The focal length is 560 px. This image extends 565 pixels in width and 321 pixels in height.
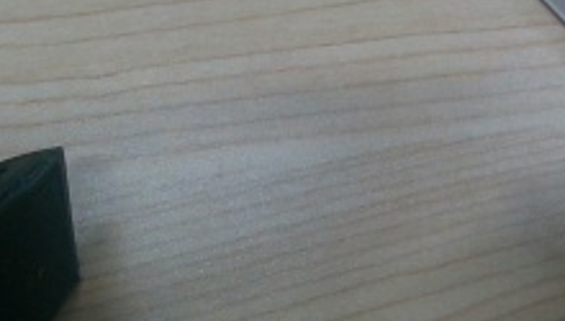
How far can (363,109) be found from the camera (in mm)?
116

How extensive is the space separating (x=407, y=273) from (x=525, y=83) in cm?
5.0

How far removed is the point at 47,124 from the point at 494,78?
0.095m

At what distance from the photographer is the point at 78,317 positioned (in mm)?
99

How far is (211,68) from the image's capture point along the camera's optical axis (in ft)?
0.394

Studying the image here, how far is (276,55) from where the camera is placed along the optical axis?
122 mm

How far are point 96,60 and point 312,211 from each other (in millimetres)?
57

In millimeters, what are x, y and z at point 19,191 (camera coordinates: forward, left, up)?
(74, 35, -4)

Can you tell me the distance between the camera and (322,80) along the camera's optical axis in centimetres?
11.9

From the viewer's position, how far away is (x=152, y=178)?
11.0cm

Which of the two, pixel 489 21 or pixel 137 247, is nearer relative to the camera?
pixel 137 247

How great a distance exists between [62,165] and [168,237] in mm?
29

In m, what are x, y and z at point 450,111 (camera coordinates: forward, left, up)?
(0.116, -0.035, 0.010)

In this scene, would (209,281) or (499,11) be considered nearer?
(209,281)

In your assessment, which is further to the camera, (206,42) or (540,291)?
(206,42)

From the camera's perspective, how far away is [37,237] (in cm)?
7.7

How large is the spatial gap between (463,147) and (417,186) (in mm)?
13

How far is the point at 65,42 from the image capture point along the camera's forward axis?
123mm

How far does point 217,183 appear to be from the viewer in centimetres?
11.0

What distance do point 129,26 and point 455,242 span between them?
0.272ft

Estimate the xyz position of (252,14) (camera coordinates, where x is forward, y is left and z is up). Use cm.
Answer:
(12.6, 0.7, 3.3)
